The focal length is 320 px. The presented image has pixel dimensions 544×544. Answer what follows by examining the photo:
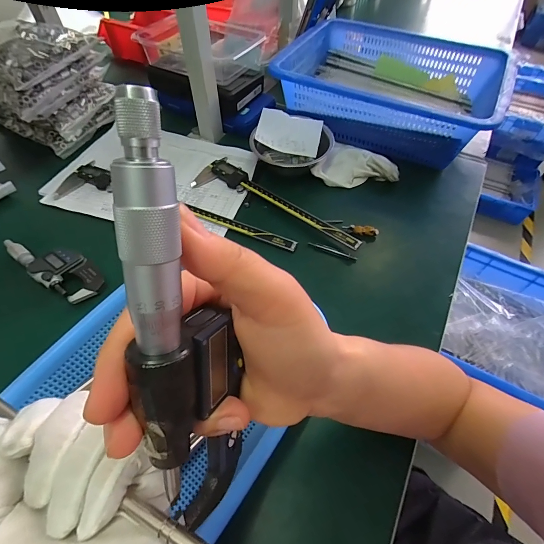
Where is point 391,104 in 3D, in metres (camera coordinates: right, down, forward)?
(0.166, -0.232, 0.451)

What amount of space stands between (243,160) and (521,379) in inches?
25.86

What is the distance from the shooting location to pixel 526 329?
0.632 metres

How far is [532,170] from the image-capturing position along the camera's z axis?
1.251 meters

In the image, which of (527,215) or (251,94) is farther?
(527,215)

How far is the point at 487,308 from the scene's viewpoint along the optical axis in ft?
2.141

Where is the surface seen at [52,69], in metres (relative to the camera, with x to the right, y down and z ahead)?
(-0.323, -0.299, 0.479)

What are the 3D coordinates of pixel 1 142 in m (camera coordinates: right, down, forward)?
(-0.509, -0.242, 0.610)

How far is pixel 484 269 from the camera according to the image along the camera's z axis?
0.729 meters

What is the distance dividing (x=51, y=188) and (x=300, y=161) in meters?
0.394

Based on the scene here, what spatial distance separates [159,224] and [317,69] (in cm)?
64.3

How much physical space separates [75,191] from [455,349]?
2.471ft

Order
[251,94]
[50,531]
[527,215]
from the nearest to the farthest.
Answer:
[50,531] < [251,94] < [527,215]

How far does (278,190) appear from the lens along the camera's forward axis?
0.545m

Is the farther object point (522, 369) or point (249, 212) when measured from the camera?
point (522, 369)

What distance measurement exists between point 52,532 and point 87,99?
0.616 meters

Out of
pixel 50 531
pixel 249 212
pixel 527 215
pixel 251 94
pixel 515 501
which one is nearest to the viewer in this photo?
pixel 50 531

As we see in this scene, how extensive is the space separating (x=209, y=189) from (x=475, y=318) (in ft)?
1.866

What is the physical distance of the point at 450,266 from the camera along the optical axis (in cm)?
41.8

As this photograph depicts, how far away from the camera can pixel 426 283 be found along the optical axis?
41.3cm

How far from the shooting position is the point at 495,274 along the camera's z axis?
0.711 metres

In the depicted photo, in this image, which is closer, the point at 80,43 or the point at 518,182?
the point at 80,43

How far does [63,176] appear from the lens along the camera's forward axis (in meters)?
0.524
